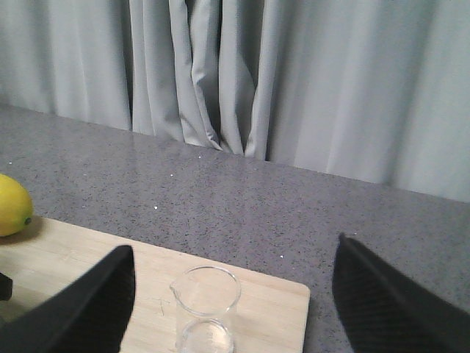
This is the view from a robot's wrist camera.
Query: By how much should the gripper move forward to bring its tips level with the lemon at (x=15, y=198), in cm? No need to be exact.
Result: Approx. 24 cm
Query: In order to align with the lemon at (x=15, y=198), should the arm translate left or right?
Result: Left
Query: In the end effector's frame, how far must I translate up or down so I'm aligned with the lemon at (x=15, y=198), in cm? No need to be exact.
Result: Down by 9 cm
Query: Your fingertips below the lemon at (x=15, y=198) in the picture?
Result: Yes
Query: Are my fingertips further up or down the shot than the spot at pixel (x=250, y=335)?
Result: Up
